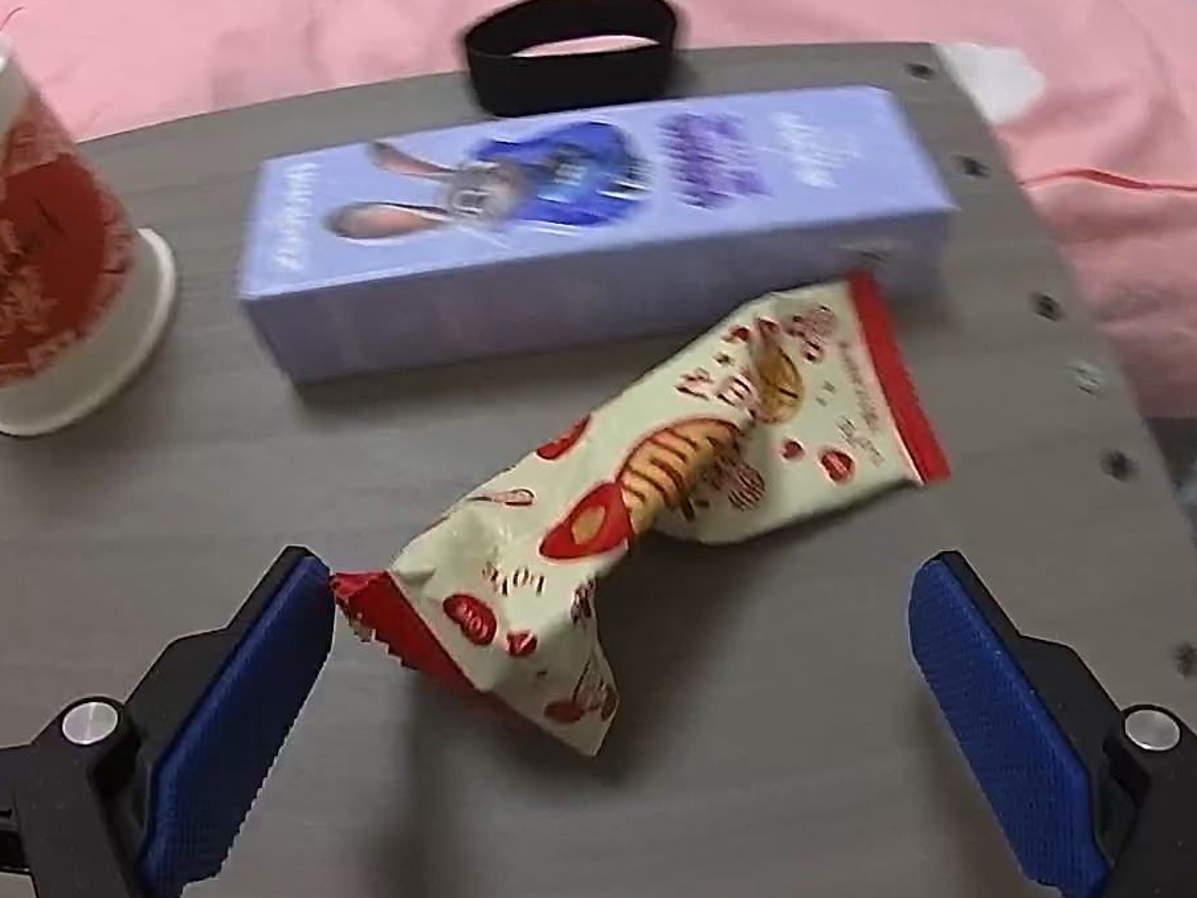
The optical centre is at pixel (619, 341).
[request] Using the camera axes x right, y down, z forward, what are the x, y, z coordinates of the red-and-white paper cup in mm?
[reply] (-132, -18, 140)
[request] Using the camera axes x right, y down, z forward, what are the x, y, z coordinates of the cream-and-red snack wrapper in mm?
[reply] (33, 14, 160)
